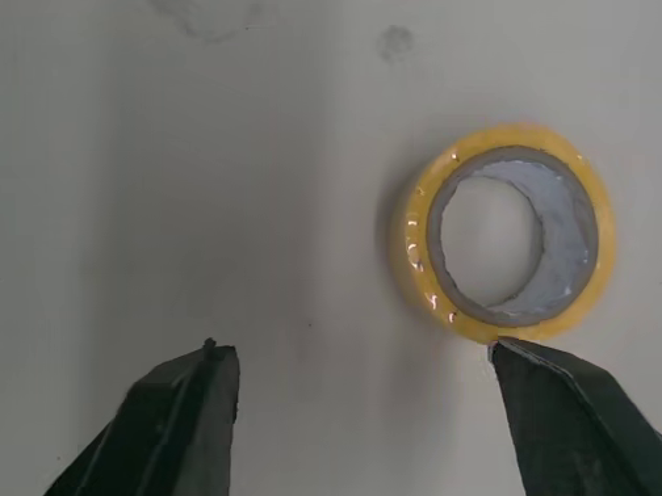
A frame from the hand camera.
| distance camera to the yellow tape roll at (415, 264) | 100 millimeters |
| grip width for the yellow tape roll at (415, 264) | 45 millimeters |
